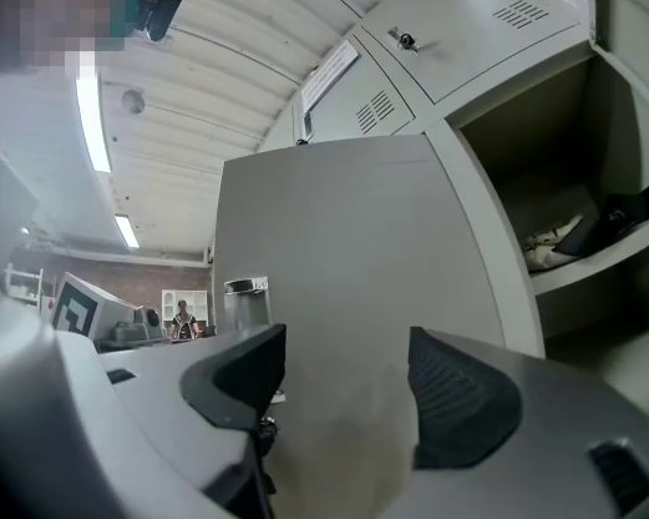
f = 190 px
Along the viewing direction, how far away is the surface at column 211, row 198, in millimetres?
2482 millimetres
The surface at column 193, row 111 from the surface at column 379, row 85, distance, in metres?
1.929 metres
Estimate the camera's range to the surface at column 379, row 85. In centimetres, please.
23.4 centimetres
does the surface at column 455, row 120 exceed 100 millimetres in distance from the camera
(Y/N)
Y
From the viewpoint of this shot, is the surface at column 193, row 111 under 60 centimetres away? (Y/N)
N
